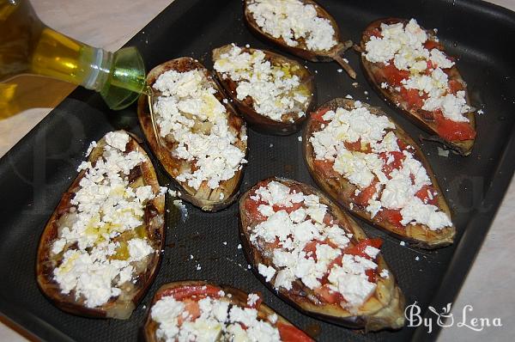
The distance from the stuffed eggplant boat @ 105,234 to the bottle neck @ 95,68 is 121 mm.
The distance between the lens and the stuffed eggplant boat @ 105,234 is 593 mm.
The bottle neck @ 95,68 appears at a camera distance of 580 mm.
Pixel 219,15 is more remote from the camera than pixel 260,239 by 140 mm.
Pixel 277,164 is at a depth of 657 mm.
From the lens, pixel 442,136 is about 657 mm away.
